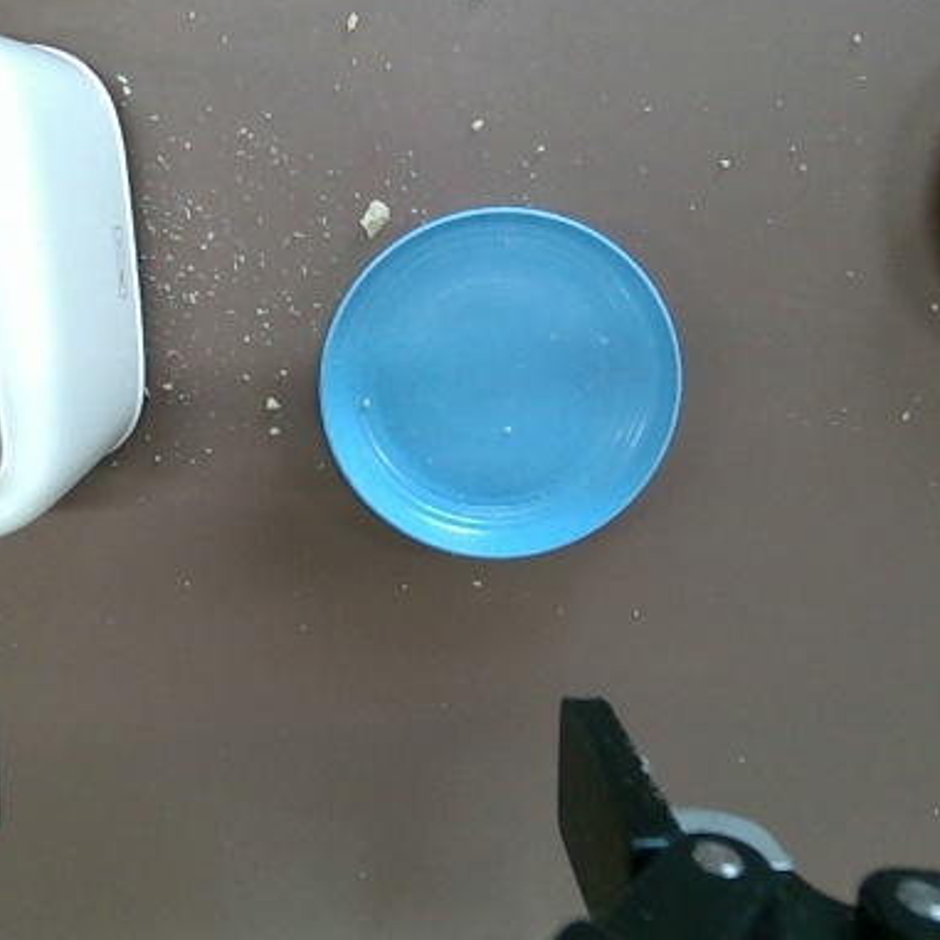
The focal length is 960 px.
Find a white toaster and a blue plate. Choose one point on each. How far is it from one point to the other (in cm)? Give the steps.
White toaster: at (53, 250), depth ≈ 40.5 cm
Blue plate: at (502, 378), depth ≈ 54.1 cm
Gap across the image ≈ 22.1 cm
Depth gap = 54.1 − 40.5 = 13.6 cm
Total distance = √(gap across the image² + depth gap²) = √(22.1² + 13.6²) = 25.9 cm
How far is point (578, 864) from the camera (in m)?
0.14
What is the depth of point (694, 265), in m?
0.53
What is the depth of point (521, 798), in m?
0.60
